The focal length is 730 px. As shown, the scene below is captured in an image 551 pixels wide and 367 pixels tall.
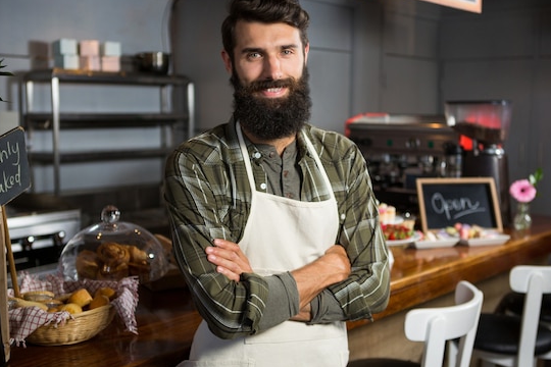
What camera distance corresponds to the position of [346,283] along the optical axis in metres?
1.89

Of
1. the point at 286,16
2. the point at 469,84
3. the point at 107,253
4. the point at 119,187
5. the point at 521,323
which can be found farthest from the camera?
the point at 469,84

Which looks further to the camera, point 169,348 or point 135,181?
point 135,181

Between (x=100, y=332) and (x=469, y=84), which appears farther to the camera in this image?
(x=469, y=84)

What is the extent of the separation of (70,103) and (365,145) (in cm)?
234

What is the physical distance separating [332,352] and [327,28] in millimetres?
4414

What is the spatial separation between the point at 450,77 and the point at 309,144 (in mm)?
5526

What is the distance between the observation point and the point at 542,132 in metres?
6.45

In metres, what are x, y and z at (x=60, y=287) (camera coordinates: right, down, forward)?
(-0.65, 0.31, 2.21)

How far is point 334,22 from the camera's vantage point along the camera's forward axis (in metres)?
6.05

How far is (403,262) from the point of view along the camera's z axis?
116 inches

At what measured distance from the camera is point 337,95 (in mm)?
6164

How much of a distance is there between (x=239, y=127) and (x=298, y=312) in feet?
1.68

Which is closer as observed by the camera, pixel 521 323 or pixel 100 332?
pixel 100 332

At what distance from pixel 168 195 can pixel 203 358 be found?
42 cm

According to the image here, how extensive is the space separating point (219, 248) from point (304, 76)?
0.51 m

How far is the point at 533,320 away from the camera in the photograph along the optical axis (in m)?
2.68

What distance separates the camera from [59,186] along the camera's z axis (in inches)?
202

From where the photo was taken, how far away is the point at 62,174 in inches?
218

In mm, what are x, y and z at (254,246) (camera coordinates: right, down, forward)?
(-53, 160, 1867)

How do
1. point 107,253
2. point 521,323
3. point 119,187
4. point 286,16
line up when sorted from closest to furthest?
point 286,16, point 107,253, point 521,323, point 119,187

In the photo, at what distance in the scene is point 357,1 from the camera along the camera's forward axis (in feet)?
20.5

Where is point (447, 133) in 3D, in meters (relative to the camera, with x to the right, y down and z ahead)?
(0.99, -0.29, 4.21)
